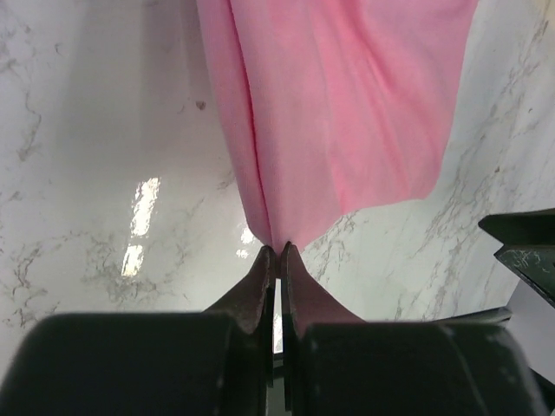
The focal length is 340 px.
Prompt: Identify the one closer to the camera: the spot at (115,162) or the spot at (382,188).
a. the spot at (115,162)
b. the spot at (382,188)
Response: a. the spot at (115,162)

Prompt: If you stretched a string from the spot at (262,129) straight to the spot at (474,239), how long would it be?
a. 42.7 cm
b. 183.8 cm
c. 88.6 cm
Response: a. 42.7 cm

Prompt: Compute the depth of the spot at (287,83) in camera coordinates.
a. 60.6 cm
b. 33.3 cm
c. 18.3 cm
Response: c. 18.3 cm

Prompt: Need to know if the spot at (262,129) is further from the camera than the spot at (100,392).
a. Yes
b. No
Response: a. Yes

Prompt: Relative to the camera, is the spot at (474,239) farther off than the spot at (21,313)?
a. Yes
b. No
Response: a. Yes

